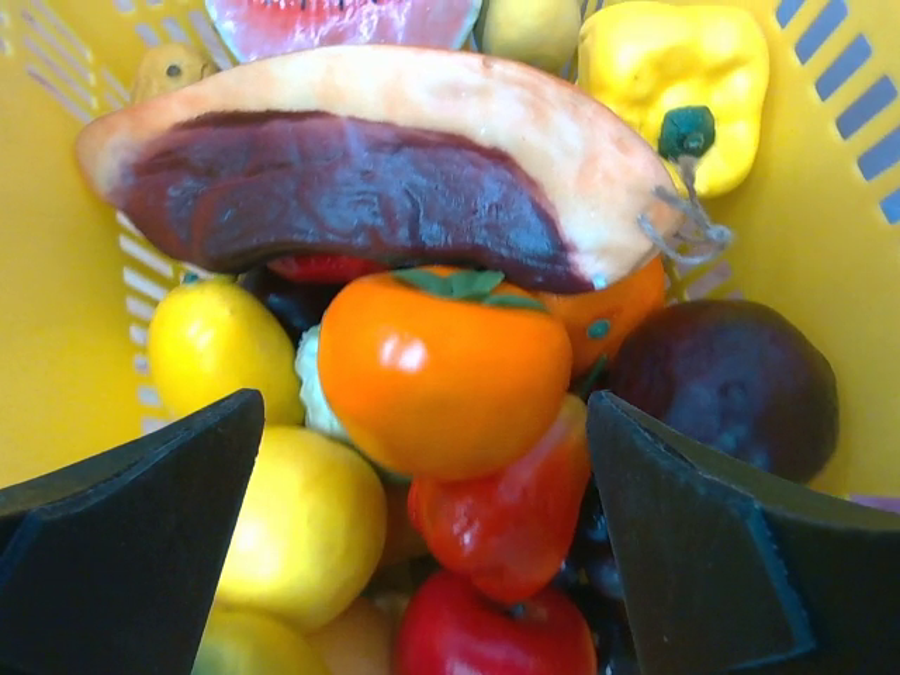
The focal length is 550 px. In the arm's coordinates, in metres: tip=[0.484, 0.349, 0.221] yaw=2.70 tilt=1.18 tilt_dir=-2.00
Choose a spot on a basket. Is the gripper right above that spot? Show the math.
Basket: at (813, 217)
Going straight down, the gripper lands at: (422, 405)
Offset right in the picture ≈ 0.136 m
Offset up in the picture ≈ 0.072 m
Picture right, in the arm's axes = (cos(yaw), sin(yaw)) = (cos(2.70), sin(2.70)) = (-0.904, 0.427)
Picture up, in the arm's axes = (-sin(yaw), cos(yaw)) = (-0.427, -0.904)
Move = offset right * picture right + offset up * picture up = 0.136 * (-0.904, 0.427) + 0.072 * (-0.427, -0.904) = (-0.154, -0.007) m
Goal = tip + move = (0.484, 0.349) + (-0.154, -0.007) = (0.330, 0.342) m
Length of the move = sqrt((-0.154)^2 + (-0.007)^2) = 0.154 m
Lined up (within 0.02 m)? 0.154 >= 0.02, so no
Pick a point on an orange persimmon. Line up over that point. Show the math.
Orange persimmon: at (445, 362)
Going straight down, the gripper lands at: (422, 405)
Offset right in the picture ≈ 0.006 m
Offset up in the picture ≈ 0.011 m
Picture right, in the arm's axes = (cos(yaw), sin(yaw)) = (cos(2.70), sin(2.70)) = (-0.904, 0.427)
Picture up, in the arm's axes = (-sin(yaw), cos(yaw)) = (-0.427, -0.904)
Move = offset right * picture right + offset up * picture up = 0.006 * (-0.904, 0.427) + 0.011 * (-0.427, -0.904) = (-0.010, -0.007) m
Goal = tip + move = (0.484, 0.349) + (-0.010, -0.007) = (0.474, 0.342) m
Length of the move = sqrt((-0.010)^2 + (-0.007)^2) = 0.012 m
Lined up already (within 0.02 m)? 0.012 < 0.02, so yes
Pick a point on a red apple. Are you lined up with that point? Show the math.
Red apple: at (457, 632)
Going straight down, the gripper lands at: (422, 405)
Offset right in the picture ≈ 0.009 m
Offset up in the picture ≈ -0.071 m
Picture right, in the arm's axes = (cos(yaw), sin(yaw)) = (cos(2.70), sin(2.70)) = (-0.904, 0.427)
Picture up, in the arm's axes = (-sin(yaw), cos(yaw)) = (-0.427, -0.904)
Move = offset right * picture right + offset up * picture up = 0.009 * (-0.904, 0.427) + (-0.071) * (-0.427, -0.904) = (0.022, 0.068) m
Goal = tip + move = (0.484, 0.349) + (0.022, 0.068) = (0.506, 0.417) m
Length of the move = sqrt(0.022^2 + 0.068^2) = 0.071 m
Lined up (within 0.02 m)? 0.071 >= 0.02, so no
